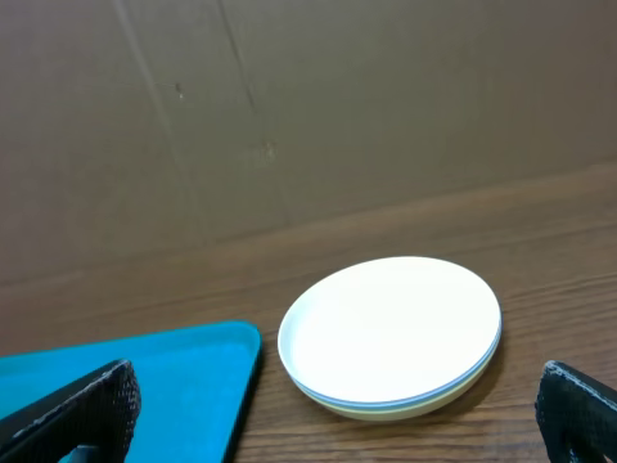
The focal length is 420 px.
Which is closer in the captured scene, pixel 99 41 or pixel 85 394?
pixel 85 394

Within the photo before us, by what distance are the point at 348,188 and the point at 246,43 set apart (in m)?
0.241

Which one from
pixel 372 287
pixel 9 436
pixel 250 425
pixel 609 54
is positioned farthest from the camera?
pixel 609 54

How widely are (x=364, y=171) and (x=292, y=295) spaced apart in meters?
0.226

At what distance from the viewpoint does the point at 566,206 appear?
46.9cm

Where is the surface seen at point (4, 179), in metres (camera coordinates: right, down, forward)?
(-0.488, -0.084, 0.699)

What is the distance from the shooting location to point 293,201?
639mm

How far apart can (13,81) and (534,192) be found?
0.742m

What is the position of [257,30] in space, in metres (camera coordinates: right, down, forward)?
(-0.065, -0.260, 0.540)

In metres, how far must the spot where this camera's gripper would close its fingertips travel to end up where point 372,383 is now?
0.240

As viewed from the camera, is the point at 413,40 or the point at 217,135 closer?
the point at 413,40

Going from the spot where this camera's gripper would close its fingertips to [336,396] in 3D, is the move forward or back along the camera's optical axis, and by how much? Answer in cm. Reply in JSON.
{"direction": "forward", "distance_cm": 19.4}

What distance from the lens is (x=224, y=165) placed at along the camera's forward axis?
63.0cm

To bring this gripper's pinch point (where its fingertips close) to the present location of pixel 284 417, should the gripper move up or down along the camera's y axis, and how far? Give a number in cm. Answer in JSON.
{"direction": "down", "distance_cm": 10.9}

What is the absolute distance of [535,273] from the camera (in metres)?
0.382

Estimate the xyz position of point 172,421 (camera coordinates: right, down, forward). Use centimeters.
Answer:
(-11.1, 15.7, 35.1)

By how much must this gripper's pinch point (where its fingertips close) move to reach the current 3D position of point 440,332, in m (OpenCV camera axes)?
(0.104, 0.050, 0.247)

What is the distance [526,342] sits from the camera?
313 mm

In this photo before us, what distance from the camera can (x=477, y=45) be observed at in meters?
0.506

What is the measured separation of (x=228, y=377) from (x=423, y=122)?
40.3 centimetres

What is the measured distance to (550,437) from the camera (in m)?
0.086

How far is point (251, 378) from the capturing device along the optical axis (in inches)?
13.93

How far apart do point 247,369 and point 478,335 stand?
7.96 inches

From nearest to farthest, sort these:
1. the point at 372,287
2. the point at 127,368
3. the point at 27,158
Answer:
the point at 127,368
the point at 372,287
the point at 27,158

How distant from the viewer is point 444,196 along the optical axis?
58.8 cm

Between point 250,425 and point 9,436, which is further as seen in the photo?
point 250,425

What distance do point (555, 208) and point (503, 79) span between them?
18.1 cm
